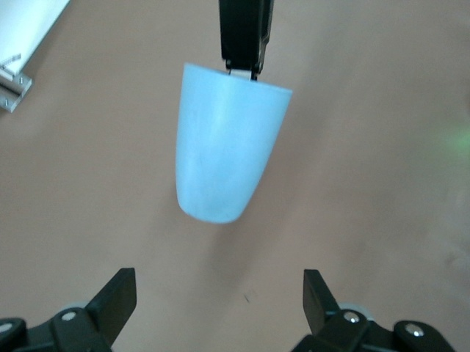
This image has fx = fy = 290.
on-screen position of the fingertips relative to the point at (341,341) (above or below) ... above
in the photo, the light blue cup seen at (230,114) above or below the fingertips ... above
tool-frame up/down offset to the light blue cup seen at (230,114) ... up by 4.4 inches
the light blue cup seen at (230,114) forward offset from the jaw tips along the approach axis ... 4.0 inches
